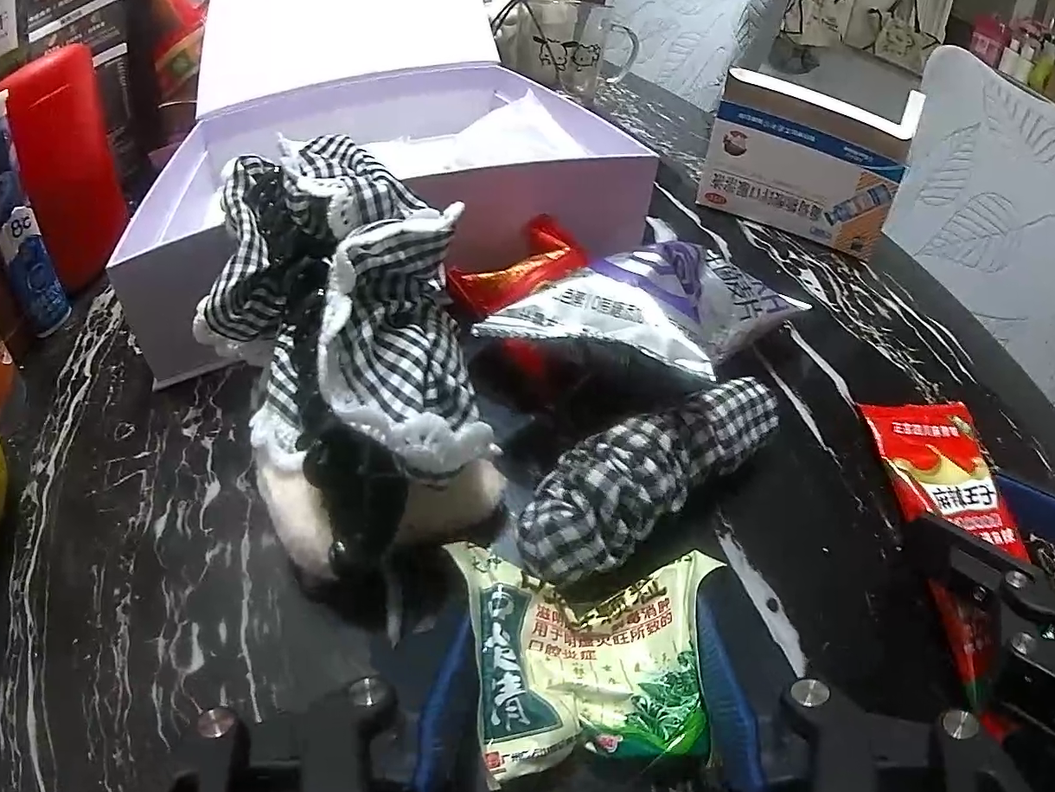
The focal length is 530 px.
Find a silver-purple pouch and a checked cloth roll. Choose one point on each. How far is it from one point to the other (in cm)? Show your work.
Silver-purple pouch: at (655, 309), depth ≈ 14.0 cm
Checked cloth roll: at (638, 465), depth ≈ 12.7 cm
Gap across the image ≈ 4.2 cm
Depth gap = 14.0 - 12.7 = 1.3 cm
Distance = sqrt(gap across the image^2 + depth gap^2) = sqrt(4.2^2 + 1.3^2) = 4.4 cm
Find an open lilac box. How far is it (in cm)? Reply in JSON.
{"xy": [413, 153], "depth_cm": 30.6}
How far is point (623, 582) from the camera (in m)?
0.13
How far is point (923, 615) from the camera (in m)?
0.14
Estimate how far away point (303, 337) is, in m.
0.12
